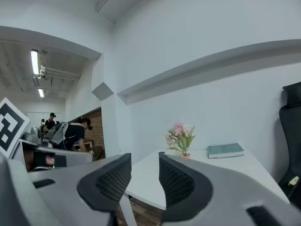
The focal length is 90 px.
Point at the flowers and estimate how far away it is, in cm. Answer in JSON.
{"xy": [180, 136], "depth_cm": 42.0}
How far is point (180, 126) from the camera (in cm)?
42.3
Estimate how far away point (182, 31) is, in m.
0.625
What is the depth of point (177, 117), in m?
0.827
